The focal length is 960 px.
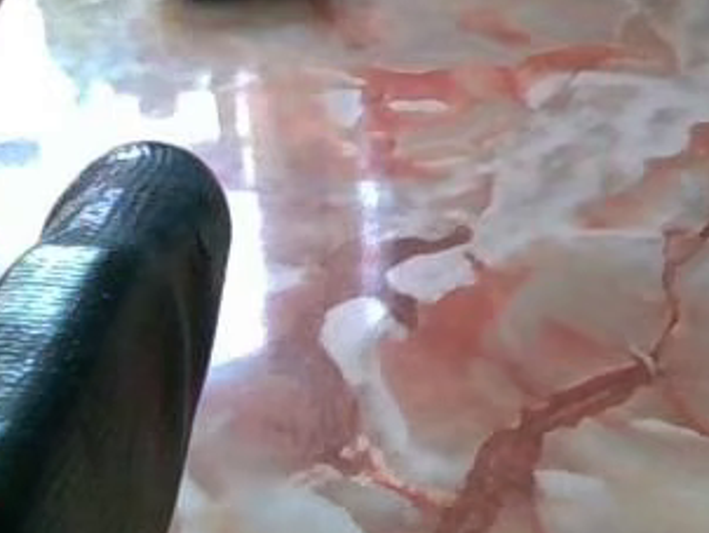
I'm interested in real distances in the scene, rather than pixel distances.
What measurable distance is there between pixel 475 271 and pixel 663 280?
5.3cm

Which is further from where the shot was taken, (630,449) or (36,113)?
(36,113)

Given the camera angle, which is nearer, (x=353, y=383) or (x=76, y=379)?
(x=76, y=379)

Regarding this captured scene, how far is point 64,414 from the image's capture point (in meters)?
0.067

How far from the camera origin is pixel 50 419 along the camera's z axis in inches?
2.60

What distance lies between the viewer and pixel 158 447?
84 mm

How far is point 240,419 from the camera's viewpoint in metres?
0.230

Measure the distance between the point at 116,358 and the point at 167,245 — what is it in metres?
0.016

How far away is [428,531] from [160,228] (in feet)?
0.444

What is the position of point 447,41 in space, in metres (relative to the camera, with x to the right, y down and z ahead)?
(0.039, -0.097, 0.403)

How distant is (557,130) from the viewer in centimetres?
33.8

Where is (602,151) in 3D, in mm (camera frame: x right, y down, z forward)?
(86, -40, 325)

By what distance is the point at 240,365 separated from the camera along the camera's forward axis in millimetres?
245

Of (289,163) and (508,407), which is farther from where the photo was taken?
(289,163)

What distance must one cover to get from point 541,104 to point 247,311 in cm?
15.2

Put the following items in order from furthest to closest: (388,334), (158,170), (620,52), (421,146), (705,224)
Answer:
(620,52) → (421,146) → (705,224) → (388,334) → (158,170)

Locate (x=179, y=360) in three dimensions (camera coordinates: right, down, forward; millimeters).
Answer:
(-15, 8, 88)

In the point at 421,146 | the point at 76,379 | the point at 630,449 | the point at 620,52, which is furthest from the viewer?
the point at 620,52

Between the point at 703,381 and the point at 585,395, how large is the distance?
3.1cm

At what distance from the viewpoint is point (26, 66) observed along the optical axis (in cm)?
38.7

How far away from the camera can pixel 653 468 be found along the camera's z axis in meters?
0.215

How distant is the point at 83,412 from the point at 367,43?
0.351 m

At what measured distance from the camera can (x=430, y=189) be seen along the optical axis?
30.9 centimetres
